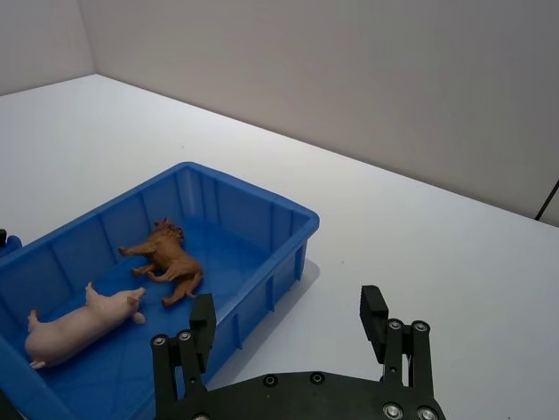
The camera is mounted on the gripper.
**Checking: how far is point (120, 81) from point (273, 137)? Use centimetres.**
My estimate is 44.2 cm.

**For this image, is point (99, 75) less than 200 cm away from the camera? Write 1 for yes and 0 for no.**
1

**I want to know how far point (228, 356) is from the camera. Use centimetres.**
Roughly 28.6 cm from the viewpoint.

**Find out if point (120, 81) is farther than 100 cm from the camera
Write 1 for yes and 0 for no.**
0

